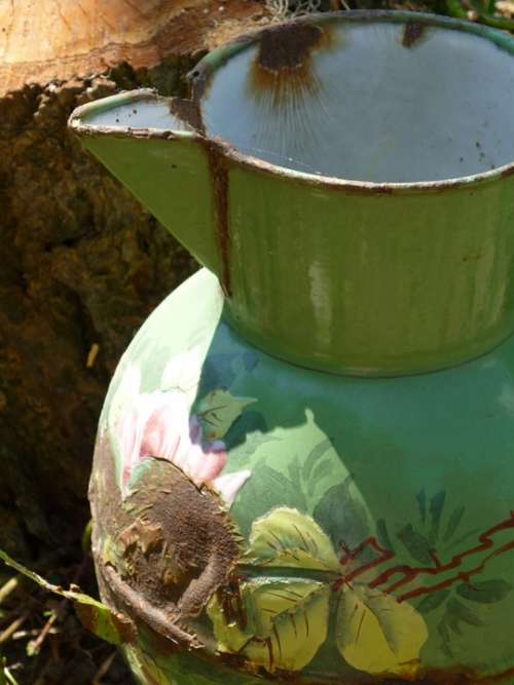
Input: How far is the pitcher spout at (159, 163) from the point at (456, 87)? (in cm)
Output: 15.0
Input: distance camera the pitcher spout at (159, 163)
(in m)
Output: 0.655
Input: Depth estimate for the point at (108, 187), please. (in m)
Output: 0.919
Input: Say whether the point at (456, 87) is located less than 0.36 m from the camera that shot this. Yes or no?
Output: no
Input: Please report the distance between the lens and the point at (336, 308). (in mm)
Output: 664
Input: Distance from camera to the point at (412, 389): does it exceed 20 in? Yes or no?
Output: yes
